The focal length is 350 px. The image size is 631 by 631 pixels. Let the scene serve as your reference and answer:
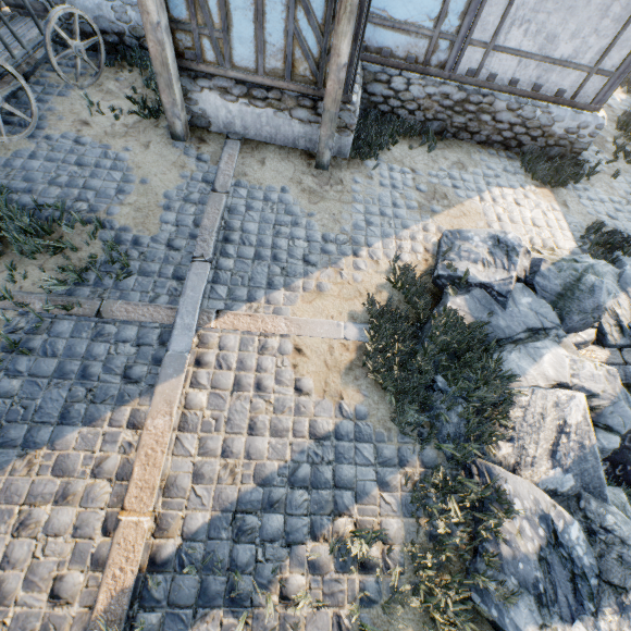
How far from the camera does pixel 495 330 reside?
477 centimetres

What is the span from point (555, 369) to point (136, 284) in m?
5.71

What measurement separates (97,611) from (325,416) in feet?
8.70

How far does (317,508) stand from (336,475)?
0.38m

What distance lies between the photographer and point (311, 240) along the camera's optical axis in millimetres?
5515

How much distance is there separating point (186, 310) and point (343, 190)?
347 cm

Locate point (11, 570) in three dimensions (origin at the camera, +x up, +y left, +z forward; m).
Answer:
(-2.26, 2.69, 3.18)

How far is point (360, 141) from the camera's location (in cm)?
666

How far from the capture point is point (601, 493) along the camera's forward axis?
4039mm

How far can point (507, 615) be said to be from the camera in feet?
10.8

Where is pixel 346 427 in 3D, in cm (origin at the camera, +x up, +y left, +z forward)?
(-132, -37, 414)

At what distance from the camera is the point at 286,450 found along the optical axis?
3936 millimetres

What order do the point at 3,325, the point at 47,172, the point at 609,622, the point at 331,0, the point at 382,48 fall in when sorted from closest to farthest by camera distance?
the point at 609,622 < the point at 3,325 < the point at 331,0 < the point at 47,172 < the point at 382,48

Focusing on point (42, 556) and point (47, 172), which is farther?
point (47, 172)

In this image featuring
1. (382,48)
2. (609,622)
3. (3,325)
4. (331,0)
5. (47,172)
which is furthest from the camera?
(382,48)

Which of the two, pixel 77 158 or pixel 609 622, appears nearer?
pixel 609 622

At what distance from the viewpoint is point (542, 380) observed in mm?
4440

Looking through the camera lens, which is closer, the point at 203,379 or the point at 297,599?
the point at 297,599

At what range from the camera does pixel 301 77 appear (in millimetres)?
5593

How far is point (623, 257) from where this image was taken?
5.87m

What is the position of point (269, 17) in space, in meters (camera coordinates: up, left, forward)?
(4.28, 0.66, 4.98)

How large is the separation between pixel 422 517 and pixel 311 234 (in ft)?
13.5

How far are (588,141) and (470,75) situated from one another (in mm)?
2967
